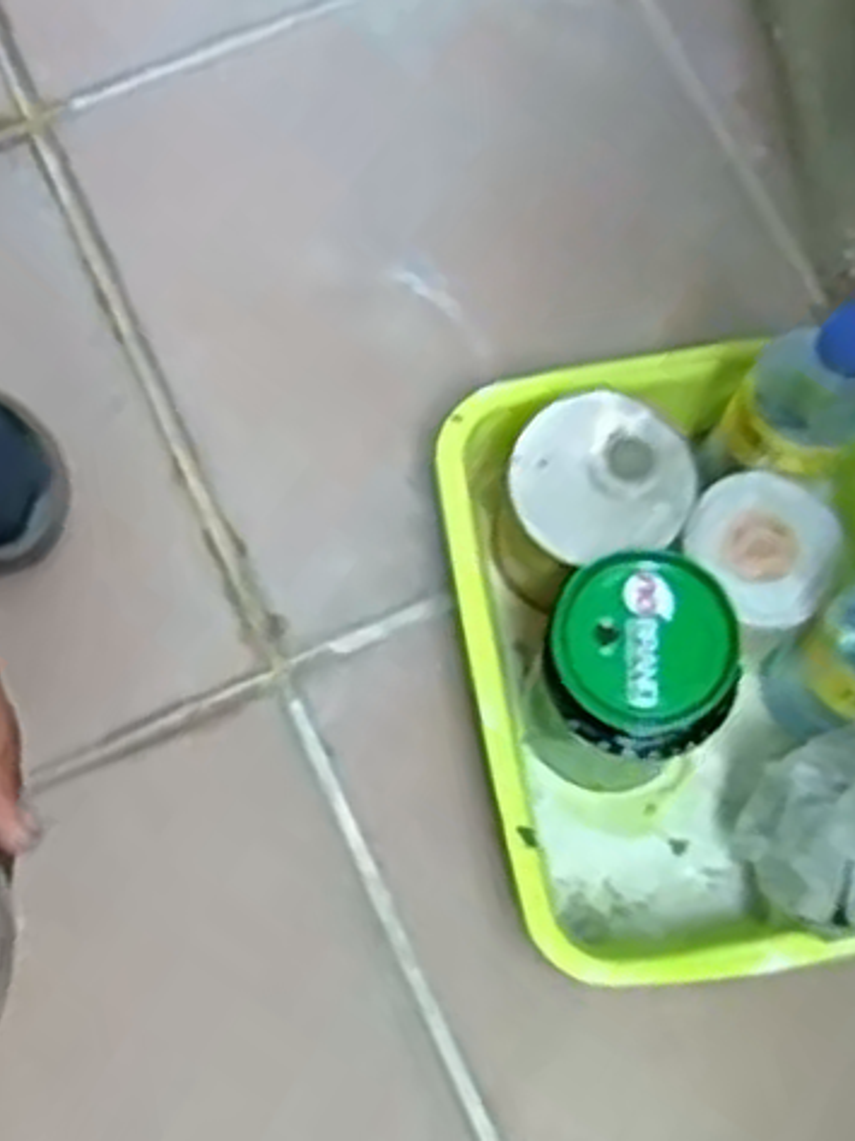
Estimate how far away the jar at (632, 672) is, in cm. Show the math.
Opposite edges: (632, 551), (632, 790)
True span ≈ 12.8 cm
Apparent span = 790 − 551 = 239 px
Focal length ≈ 1510 px
Distance from the camera = focal length × true span ÷ apparent span = 1510 × 12.8 ÷ 239 = 80.9 cm
